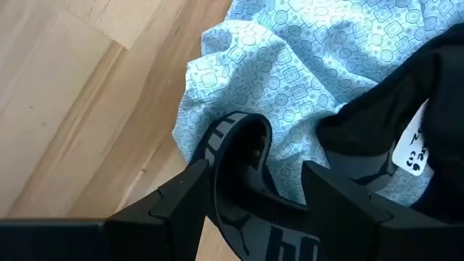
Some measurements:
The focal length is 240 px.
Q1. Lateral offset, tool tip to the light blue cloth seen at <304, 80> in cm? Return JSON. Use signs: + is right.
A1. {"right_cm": 3.0}

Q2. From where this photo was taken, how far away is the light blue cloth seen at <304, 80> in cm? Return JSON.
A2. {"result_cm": 13.2}

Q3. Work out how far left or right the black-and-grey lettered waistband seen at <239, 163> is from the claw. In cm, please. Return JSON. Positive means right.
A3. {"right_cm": -0.7}

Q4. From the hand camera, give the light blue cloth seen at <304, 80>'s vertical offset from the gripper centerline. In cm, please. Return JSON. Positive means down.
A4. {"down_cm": -3.8}

